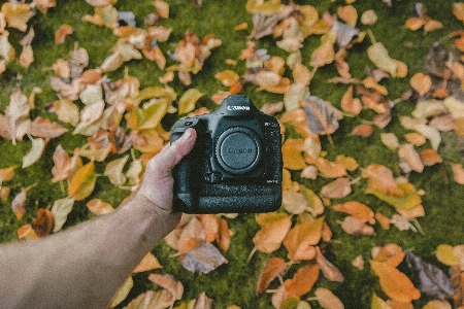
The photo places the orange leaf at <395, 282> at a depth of 101.8 cm.
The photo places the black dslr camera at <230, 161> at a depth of 88.0 cm.
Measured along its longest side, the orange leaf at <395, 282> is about 9.8 cm.
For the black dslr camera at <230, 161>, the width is 16.7 cm.
